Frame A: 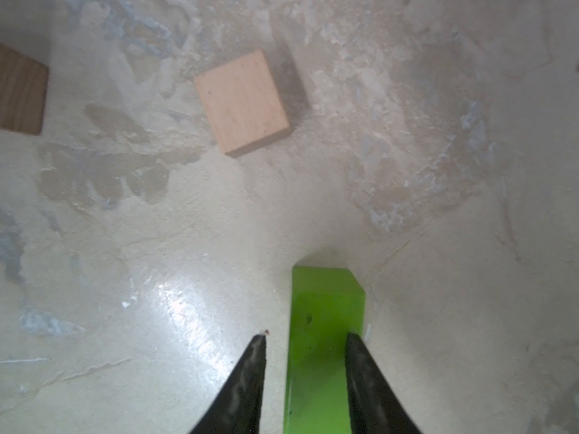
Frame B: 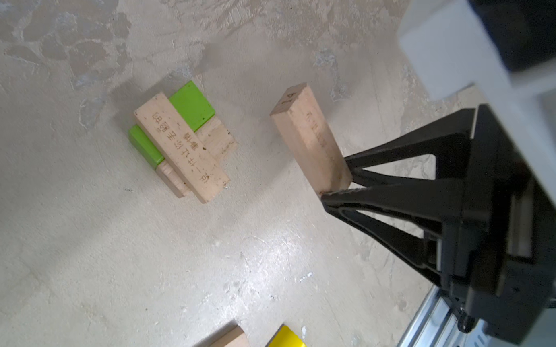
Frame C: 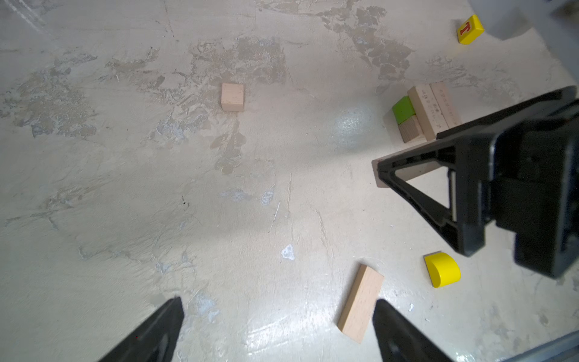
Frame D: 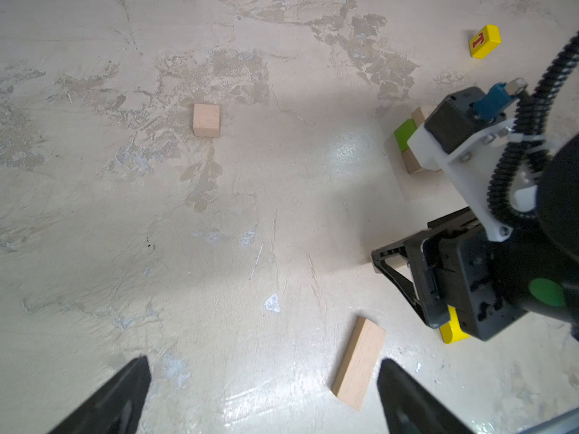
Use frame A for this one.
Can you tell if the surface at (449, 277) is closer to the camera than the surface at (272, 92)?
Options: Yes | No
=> No
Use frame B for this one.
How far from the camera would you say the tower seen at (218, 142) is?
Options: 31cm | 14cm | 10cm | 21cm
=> 21cm
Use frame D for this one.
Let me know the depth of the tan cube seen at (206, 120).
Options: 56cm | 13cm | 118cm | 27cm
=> 27cm
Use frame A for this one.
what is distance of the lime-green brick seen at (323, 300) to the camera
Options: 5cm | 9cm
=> 9cm
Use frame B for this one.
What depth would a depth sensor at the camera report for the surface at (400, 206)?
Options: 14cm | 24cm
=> 14cm
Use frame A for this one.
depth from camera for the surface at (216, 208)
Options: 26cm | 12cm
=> 12cm
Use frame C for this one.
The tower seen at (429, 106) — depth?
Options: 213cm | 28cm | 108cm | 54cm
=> 28cm
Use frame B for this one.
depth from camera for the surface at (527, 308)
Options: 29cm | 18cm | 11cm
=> 11cm
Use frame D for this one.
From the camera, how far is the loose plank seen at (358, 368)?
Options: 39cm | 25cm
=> 25cm
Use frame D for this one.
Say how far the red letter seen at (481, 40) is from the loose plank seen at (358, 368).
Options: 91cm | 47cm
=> 47cm
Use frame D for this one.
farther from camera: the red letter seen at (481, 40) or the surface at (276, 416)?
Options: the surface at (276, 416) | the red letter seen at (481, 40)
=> the red letter seen at (481, 40)
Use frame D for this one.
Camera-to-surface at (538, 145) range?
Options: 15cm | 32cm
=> 15cm
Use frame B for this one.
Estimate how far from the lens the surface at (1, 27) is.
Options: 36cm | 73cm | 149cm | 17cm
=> 17cm
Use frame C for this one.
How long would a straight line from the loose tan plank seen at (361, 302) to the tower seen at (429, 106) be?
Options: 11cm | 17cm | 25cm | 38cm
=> 25cm
